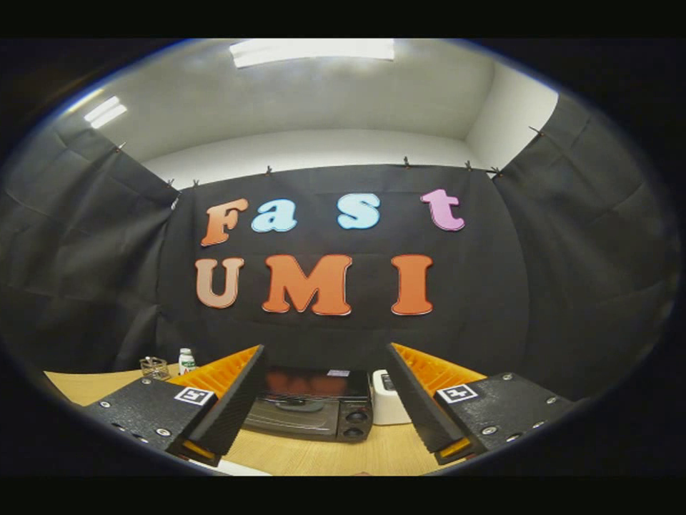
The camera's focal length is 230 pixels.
Which has more distance from the camera: the point at (254, 327) or the point at (219, 159)? Use a full sentence.
For the point at (219, 159) versus the point at (254, 327), the deeper object is the point at (219, 159).
Which has more distance from the camera: the point at (272, 242) or the point at (339, 330)? Use a full sentence.
For the point at (339, 330) versus the point at (272, 242), the deeper object is the point at (272, 242).
What's the camera's distance to the point at (368, 239)? Use a full sentence.
Seen from the camera, the point at (368, 239) lies at a depth of 918 mm.
What depth does the camera see the point at (482, 202) at? Tell me briefly.
The point at (482, 202) sits 923 mm from the camera.
What is the depth value of the point at (324, 334)? Use a full sentence.
Relative to the camera, the point at (324, 334) sits at a depth of 827 mm.
So how far is the point at (324, 334) from the point at (254, 327)? Use a full sentence.
A string stretched from the point at (324, 334) to the point at (254, 327) would measure 300 mm.
